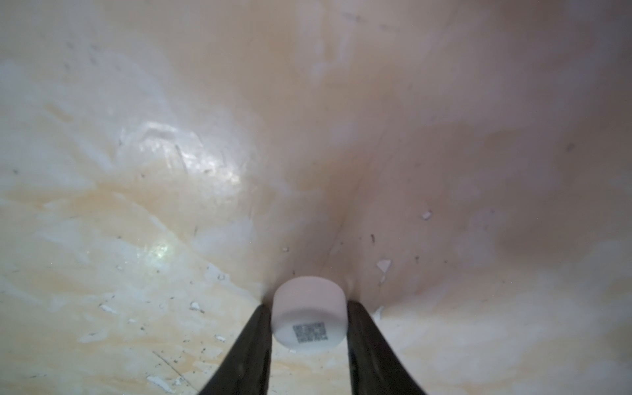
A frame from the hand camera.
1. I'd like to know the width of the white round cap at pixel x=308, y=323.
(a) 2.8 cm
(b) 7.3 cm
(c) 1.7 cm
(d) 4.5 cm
a
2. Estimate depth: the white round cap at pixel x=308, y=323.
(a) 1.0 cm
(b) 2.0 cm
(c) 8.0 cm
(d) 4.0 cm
c
